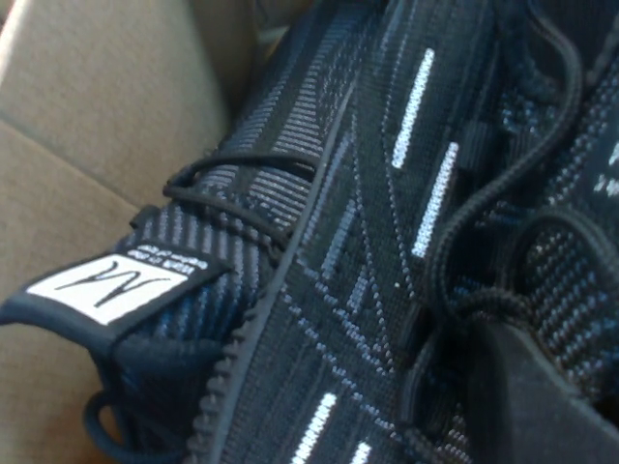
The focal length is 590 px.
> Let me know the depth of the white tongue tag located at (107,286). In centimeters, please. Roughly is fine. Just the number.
15
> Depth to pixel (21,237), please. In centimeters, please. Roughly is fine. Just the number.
18
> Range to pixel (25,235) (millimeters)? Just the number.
183
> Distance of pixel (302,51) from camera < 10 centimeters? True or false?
False
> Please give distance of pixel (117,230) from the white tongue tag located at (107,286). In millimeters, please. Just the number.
74
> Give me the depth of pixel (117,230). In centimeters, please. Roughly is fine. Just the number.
22
